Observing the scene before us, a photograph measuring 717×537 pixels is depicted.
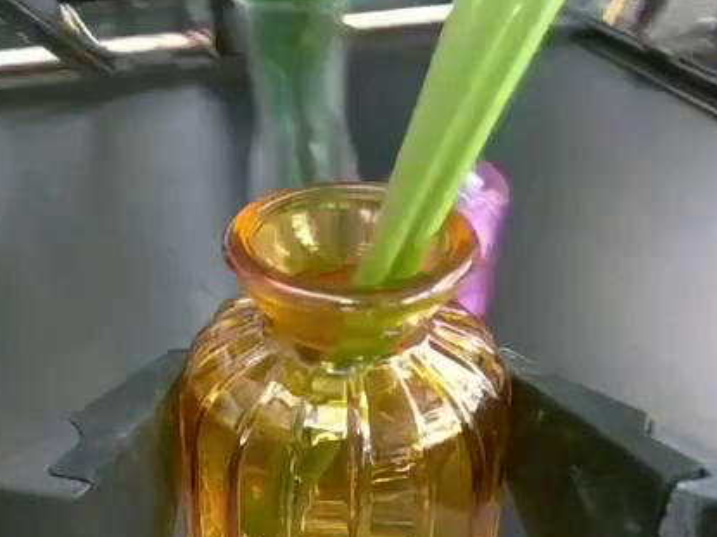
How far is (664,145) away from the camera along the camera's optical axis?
1.441 ft

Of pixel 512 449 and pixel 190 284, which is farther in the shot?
pixel 190 284

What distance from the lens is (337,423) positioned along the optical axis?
0.240 feet

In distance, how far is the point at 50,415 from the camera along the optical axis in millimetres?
228

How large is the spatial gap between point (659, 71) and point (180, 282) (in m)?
0.48

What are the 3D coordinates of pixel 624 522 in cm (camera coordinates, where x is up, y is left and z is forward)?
(-3.0, -3.1, 6.8)

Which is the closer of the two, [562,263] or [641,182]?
[562,263]

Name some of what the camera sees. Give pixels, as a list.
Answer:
- ribbed amber glass vase (342, 434)

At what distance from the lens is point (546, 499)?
0.08m

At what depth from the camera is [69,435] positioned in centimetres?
6.6

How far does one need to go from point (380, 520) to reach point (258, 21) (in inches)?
7.35

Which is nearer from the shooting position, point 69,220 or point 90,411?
point 90,411

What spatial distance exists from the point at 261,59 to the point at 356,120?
0.26m

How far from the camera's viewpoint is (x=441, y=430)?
0.254ft

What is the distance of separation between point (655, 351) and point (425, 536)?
22.9 cm

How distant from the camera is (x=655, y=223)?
0.35m

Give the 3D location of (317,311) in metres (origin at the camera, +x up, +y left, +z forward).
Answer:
(-0.006, 0.006, 0.073)

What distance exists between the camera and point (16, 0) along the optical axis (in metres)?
0.49
